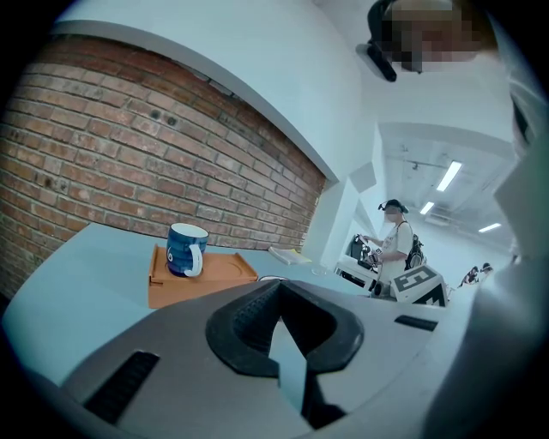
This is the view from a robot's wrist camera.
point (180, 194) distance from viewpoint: 42.7cm
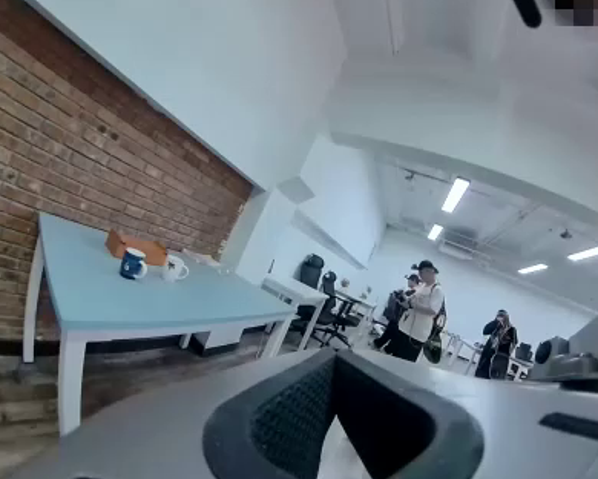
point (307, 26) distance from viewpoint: 138.8cm
